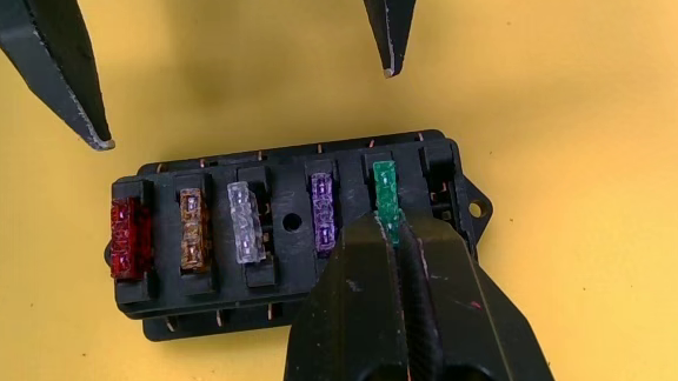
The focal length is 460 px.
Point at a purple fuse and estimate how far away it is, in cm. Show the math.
Location: (320, 179)
Edges: (320, 173), (326, 251)
Span in pixels = √((326 - 320)² + (251 - 173)²) = 78 px
Real span ≈ 1.9 cm
Depth = focal length × real span / span in pixels = 460 × 1.9 / 78 = 11.2 cm
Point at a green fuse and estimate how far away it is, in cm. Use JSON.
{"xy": [389, 212], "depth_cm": 10.5}
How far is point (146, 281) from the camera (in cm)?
10.8
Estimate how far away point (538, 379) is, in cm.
5.9
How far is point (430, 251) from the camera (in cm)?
7.5
